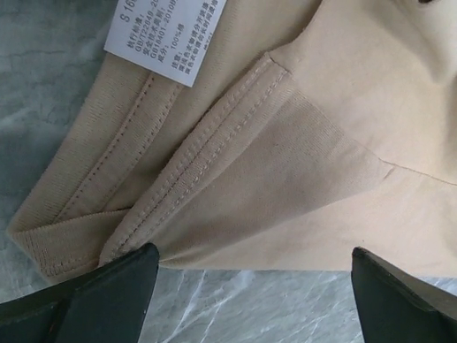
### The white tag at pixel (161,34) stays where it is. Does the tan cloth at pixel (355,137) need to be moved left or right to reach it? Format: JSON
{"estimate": "left"}

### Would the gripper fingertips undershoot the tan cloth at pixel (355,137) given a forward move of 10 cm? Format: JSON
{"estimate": false}

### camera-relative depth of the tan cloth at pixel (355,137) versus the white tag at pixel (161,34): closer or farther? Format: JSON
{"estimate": "farther"}

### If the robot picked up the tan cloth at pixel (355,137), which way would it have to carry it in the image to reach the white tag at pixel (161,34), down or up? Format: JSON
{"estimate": "up"}

